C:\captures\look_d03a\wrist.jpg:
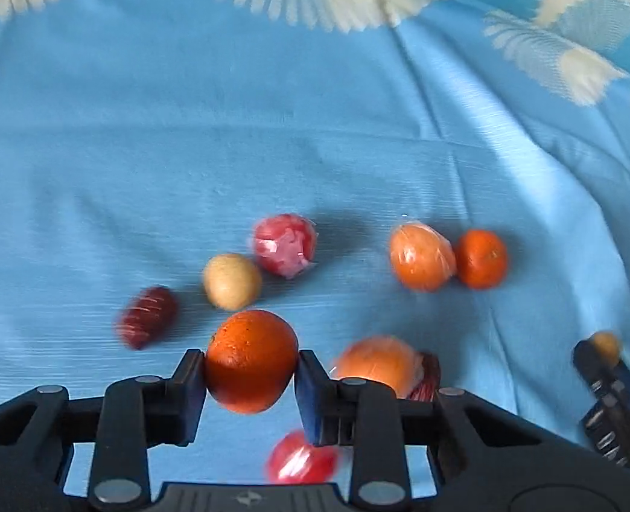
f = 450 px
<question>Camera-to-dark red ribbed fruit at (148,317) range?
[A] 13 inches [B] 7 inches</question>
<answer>B</answer>
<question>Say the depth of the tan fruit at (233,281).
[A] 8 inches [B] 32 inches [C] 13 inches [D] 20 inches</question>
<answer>A</answer>
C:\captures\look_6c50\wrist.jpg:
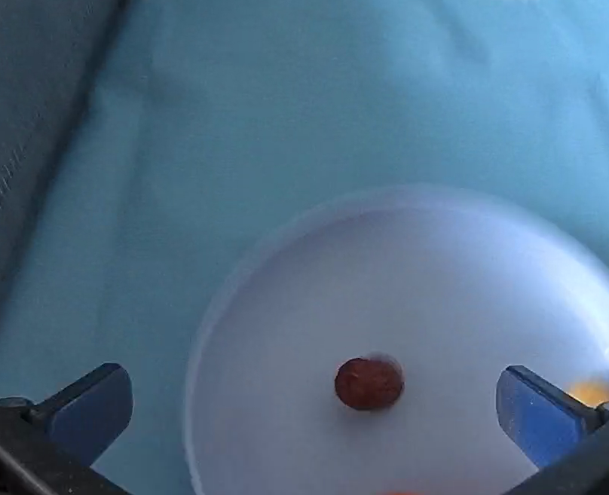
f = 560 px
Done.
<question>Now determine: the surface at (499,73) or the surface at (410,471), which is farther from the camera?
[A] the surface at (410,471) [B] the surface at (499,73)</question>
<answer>B</answer>
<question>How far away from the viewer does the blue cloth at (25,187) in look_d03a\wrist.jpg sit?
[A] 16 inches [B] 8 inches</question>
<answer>B</answer>
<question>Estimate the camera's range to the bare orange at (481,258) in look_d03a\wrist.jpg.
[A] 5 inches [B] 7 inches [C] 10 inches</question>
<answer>C</answer>
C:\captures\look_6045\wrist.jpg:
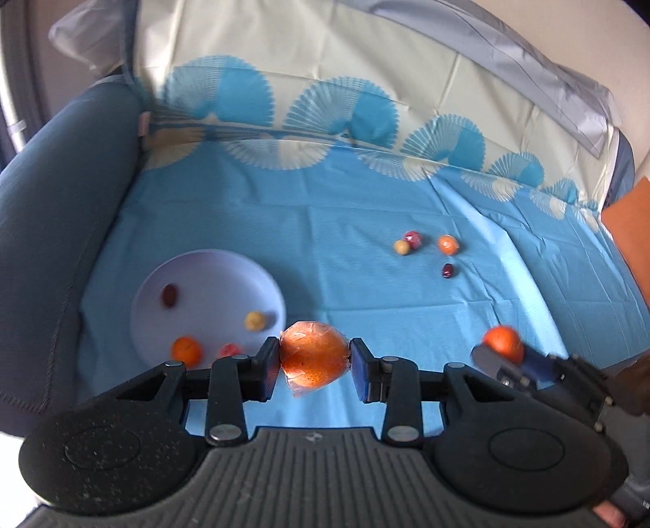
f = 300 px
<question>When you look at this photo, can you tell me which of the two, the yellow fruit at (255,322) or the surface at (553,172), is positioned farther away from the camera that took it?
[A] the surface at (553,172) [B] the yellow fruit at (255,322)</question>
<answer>A</answer>
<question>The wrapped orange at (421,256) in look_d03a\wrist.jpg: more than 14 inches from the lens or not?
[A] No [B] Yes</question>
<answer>A</answer>
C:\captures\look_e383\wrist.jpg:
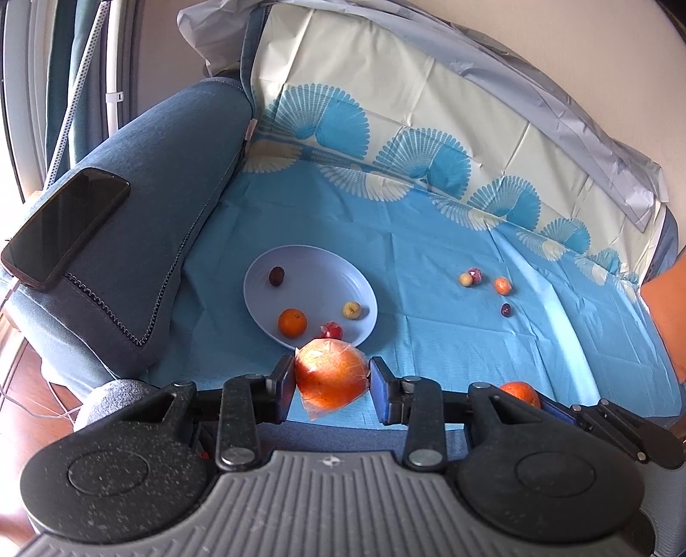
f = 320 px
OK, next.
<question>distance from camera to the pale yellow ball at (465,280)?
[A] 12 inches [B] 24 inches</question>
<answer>B</answer>
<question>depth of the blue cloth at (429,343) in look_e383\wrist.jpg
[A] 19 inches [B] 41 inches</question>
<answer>A</answer>
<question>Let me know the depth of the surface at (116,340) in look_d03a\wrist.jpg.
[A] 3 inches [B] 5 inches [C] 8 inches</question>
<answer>C</answer>
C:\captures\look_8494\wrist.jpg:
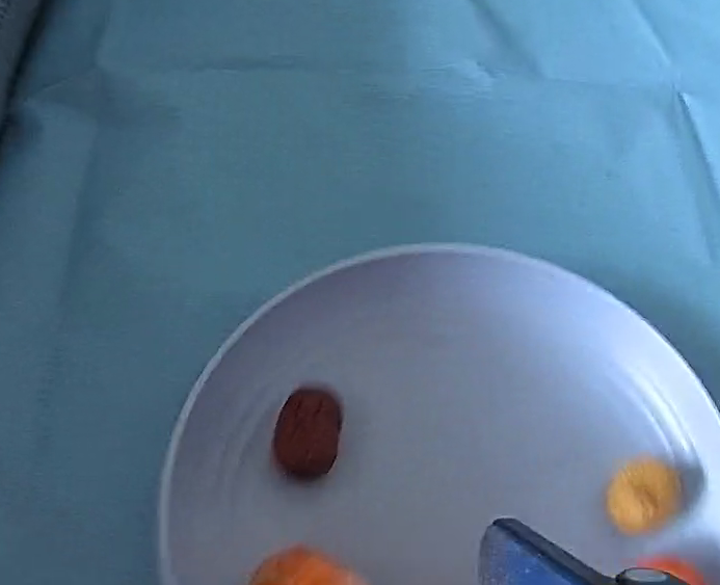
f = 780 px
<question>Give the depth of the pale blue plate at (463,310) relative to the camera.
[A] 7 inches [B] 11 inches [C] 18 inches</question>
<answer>B</answer>
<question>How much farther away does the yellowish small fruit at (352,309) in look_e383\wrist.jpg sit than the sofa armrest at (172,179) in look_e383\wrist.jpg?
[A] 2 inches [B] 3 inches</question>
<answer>B</answer>
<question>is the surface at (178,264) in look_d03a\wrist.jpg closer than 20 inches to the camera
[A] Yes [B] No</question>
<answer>A</answer>
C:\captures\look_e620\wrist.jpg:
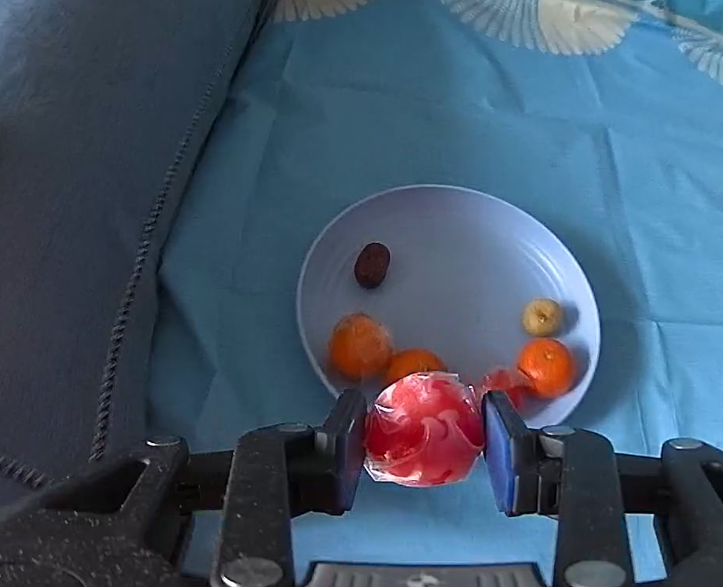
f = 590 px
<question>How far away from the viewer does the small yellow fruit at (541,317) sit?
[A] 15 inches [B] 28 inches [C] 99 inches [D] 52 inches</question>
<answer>A</answer>
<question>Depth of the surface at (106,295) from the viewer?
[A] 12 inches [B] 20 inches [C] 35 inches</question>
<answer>A</answer>
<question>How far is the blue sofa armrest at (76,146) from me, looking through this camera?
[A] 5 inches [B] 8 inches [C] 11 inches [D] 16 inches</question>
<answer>C</answer>
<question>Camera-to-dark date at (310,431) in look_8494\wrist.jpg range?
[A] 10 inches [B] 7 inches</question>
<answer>A</answer>
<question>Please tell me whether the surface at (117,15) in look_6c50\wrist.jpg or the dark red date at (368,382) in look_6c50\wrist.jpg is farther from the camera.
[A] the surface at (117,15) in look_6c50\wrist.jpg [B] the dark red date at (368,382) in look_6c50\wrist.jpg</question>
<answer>A</answer>
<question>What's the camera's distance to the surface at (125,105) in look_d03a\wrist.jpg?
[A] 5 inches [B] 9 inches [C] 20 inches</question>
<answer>B</answer>
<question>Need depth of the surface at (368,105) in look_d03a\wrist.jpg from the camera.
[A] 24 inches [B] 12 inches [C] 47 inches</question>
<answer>B</answer>
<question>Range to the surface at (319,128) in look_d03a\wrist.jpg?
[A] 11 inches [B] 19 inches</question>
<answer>A</answer>
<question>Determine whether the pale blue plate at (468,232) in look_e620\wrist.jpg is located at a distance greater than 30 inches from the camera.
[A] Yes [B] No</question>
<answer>B</answer>
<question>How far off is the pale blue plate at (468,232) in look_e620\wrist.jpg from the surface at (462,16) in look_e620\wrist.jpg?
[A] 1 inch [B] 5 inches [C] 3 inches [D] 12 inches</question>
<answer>D</answer>
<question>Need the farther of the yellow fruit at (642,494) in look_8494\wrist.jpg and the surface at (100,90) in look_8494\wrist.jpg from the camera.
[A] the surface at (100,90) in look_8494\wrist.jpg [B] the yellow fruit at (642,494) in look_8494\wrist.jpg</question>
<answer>A</answer>
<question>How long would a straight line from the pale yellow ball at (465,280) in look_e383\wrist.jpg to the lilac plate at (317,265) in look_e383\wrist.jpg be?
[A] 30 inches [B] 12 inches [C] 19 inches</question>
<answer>B</answer>
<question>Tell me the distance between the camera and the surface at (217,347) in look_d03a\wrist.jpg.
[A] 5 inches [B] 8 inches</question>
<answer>A</answer>
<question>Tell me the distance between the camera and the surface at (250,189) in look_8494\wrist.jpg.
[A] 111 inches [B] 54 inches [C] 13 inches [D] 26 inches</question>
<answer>C</answer>
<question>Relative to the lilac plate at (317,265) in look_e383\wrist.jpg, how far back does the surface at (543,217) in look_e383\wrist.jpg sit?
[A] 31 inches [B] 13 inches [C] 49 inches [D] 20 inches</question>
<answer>B</answer>
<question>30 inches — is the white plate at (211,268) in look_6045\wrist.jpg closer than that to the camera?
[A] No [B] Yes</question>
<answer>B</answer>
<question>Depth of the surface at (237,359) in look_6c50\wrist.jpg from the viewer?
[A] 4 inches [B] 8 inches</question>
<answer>B</answer>
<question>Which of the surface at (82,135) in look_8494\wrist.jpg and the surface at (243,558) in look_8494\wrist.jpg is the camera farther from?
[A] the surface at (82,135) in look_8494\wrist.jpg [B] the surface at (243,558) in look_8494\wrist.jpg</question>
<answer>A</answer>
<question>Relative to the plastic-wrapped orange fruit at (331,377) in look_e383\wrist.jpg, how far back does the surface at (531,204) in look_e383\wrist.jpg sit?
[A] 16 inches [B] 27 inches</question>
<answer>B</answer>
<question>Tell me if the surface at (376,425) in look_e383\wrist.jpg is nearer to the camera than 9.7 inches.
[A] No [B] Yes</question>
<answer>A</answer>
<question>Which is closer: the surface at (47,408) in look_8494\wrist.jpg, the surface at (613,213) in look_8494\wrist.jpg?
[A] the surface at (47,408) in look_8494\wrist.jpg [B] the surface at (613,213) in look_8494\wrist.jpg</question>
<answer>A</answer>
